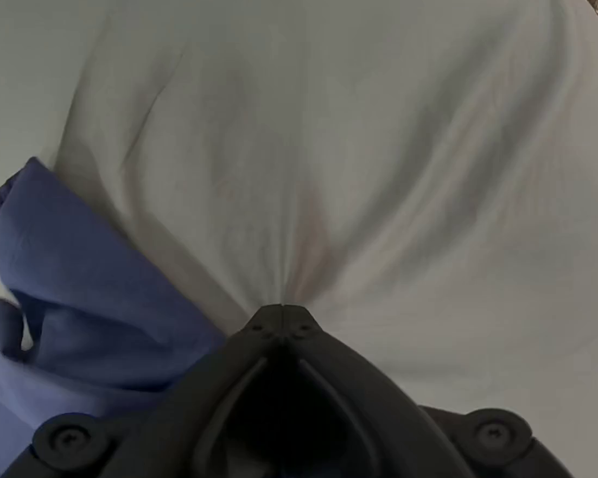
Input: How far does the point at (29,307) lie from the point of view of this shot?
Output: 11.5 centimetres
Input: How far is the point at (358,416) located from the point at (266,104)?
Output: 11.5 centimetres
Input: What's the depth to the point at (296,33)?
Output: 11.9 centimetres
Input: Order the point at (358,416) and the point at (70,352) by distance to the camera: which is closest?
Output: the point at (358,416)
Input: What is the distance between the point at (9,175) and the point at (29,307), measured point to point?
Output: 7.1 centimetres
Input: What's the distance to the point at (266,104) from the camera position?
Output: 12.0 centimetres
